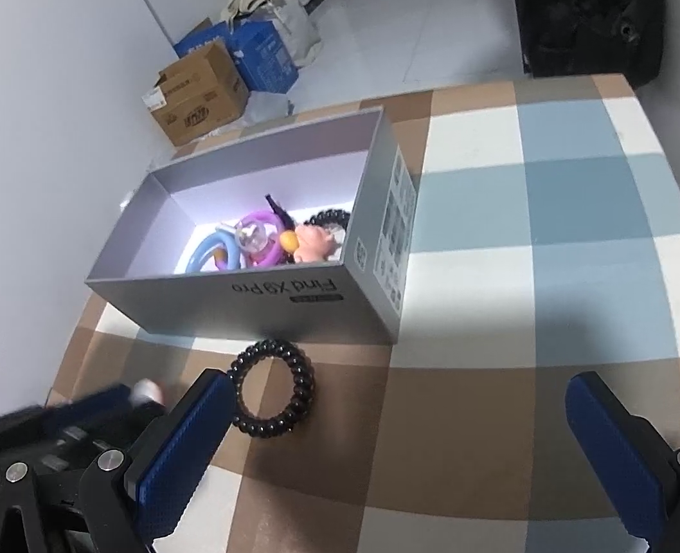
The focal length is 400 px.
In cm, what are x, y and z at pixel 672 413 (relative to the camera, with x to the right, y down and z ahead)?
(12.3, 5.6, 10.4)

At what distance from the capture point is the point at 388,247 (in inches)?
6.83

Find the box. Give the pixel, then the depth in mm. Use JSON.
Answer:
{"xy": [263, 292], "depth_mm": 159}

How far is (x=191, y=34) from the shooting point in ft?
3.973

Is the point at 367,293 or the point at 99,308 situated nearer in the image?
the point at 367,293

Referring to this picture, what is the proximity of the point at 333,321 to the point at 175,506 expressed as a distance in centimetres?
10.6

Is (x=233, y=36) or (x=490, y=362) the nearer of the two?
(x=490, y=362)

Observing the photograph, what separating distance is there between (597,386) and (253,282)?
12.5 centimetres

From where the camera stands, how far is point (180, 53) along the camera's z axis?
3.838 ft

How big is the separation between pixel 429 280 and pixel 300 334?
67 mm

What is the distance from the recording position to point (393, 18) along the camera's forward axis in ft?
4.892

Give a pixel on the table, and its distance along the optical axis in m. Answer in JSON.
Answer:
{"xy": [585, 211], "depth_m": 0.170}

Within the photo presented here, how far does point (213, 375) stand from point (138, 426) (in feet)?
0.288

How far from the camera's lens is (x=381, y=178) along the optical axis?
171 millimetres

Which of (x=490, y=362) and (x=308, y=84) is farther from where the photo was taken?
(x=308, y=84)

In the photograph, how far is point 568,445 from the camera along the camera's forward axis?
12.0cm

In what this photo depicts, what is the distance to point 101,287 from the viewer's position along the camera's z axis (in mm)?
206

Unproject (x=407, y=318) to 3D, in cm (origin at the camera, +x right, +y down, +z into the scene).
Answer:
(3.1, 2.0, 18.2)

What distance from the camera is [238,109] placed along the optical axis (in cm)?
108.0

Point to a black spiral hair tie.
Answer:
[273, 395]
